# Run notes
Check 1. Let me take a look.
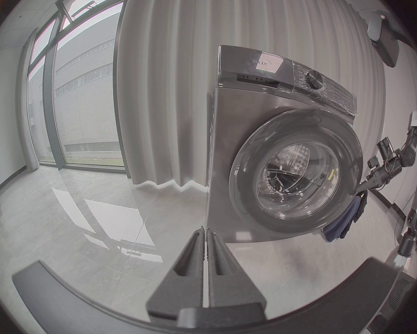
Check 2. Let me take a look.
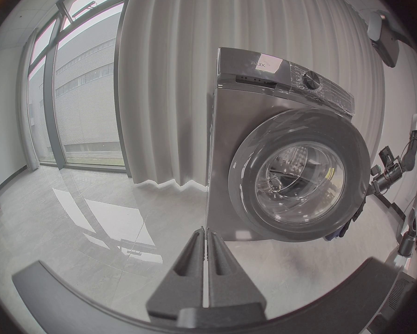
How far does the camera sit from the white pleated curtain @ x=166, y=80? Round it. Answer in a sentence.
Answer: The distance between the lens and the white pleated curtain @ x=166, y=80 is 71 centimeters.
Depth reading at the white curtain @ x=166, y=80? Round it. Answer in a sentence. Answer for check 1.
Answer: The depth at the white curtain @ x=166, y=80 is 70 centimeters.
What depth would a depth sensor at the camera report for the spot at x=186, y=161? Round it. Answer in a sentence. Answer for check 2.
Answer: The spot at x=186, y=161 has a depth from the camera of 95 centimeters.
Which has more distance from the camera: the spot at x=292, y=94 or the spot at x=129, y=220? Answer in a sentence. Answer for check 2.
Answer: Between the spot at x=292, y=94 and the spot at x=129, y=220, the one that lies farther from the camera is the spot at x=129, y=220.
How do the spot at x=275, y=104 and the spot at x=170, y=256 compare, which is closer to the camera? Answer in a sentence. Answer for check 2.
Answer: Of the two, the spot at x=275, y=104 and the spot at x=170, y=256, the one nearest the camera is the spot at x=275, y=104.
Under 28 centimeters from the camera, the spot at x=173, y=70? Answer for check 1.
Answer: No.
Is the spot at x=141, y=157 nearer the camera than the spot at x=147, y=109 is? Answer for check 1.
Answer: No.
